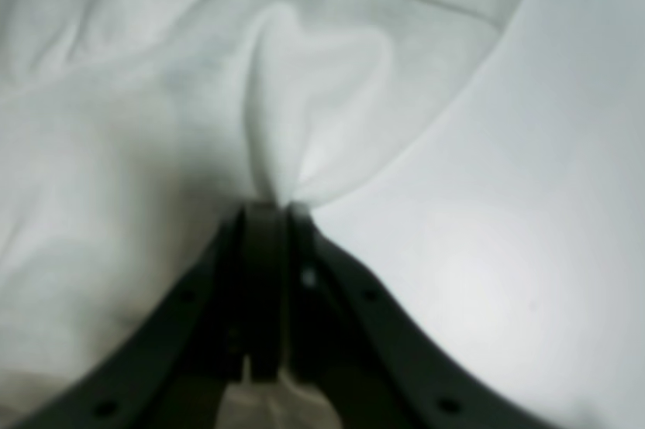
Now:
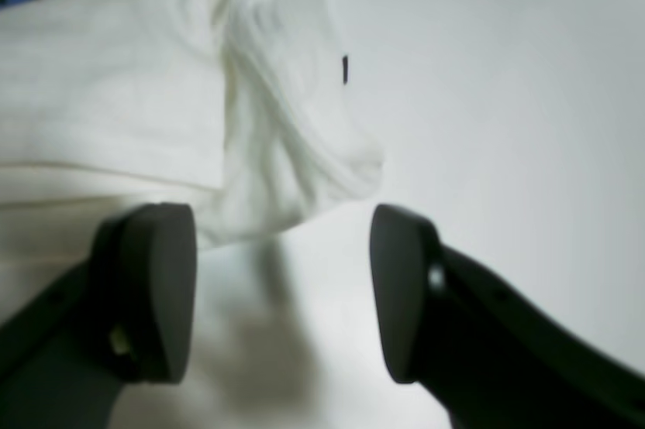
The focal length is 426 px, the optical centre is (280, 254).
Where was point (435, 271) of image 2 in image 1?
on the gripper
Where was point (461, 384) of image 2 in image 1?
on the gripper
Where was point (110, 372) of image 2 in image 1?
on the gripper
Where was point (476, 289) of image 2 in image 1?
on the gripper
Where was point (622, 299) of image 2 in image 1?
out of view
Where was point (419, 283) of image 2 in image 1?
on the gripper
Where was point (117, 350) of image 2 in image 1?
on the gripper
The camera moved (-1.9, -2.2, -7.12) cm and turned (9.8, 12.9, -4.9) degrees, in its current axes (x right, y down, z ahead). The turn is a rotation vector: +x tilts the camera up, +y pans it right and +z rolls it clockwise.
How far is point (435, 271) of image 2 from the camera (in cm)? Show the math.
Match in image 1: it moves with the camera, so can't triangulate
Estimated depth ≈ 8.1 cm
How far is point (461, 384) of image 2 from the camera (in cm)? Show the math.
Match in image 1: it moves with the camera, so can't triangulate
Estimated depth ≈ 7.8 cm
